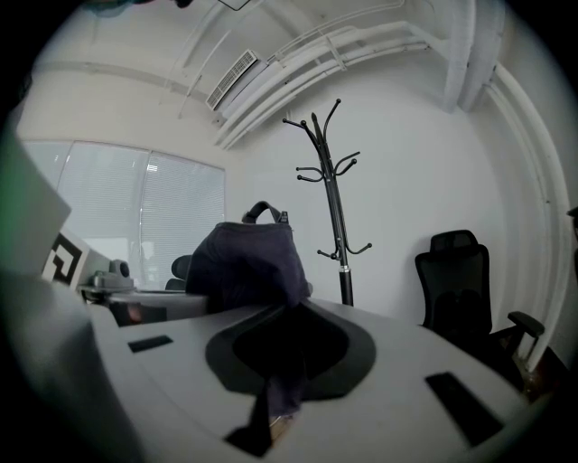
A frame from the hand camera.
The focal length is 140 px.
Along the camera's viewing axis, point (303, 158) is 1396 mm out.
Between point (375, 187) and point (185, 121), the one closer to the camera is point (375, 187).
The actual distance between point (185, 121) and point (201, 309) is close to 2732 mm.
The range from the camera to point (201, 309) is 101 mm.
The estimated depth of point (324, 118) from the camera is 1246 mm.
